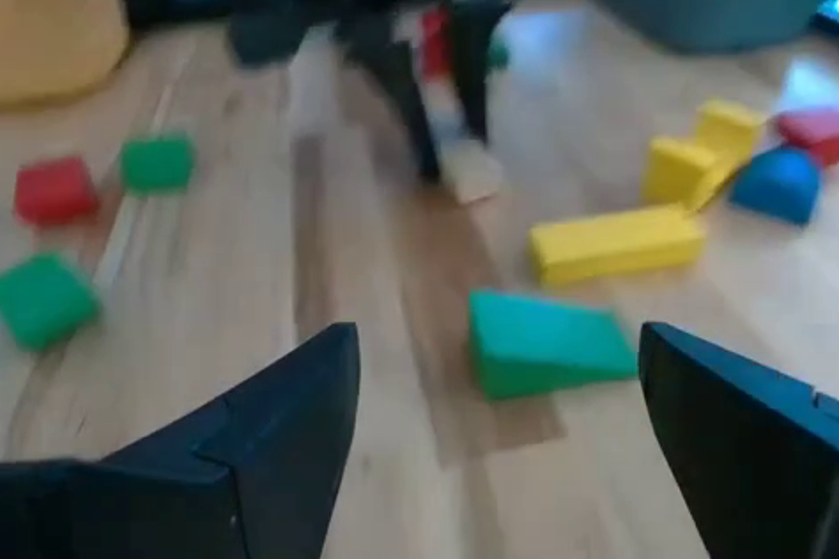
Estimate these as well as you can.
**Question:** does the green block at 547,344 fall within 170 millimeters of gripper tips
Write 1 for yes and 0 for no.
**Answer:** 1

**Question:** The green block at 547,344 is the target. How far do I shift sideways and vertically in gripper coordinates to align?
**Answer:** right 22 millimeters, then down 46 millimeters

